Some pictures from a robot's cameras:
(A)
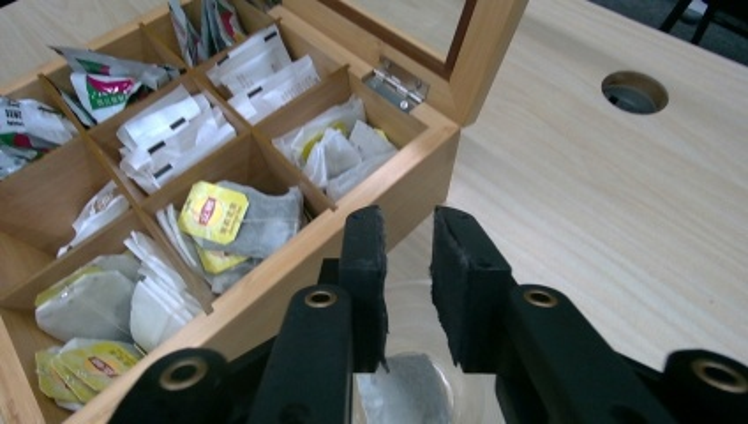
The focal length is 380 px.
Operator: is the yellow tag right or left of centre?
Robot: Left.
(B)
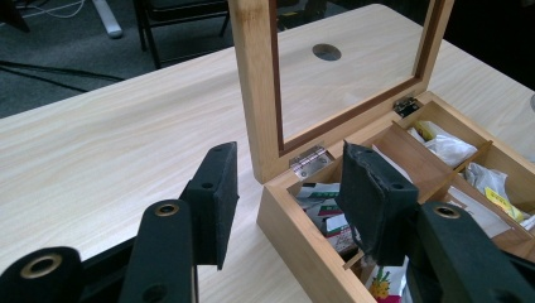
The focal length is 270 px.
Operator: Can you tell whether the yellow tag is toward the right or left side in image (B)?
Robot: Right.
